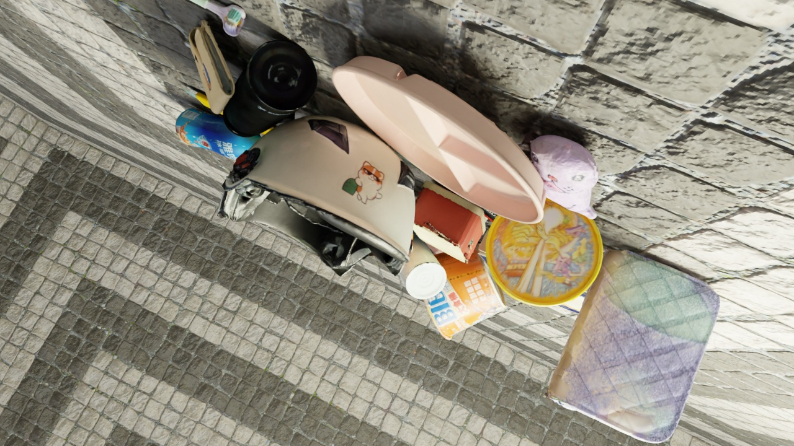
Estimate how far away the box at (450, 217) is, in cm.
77.5
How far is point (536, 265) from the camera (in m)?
0.85
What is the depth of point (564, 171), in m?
0.48
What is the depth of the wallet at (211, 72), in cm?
63.6
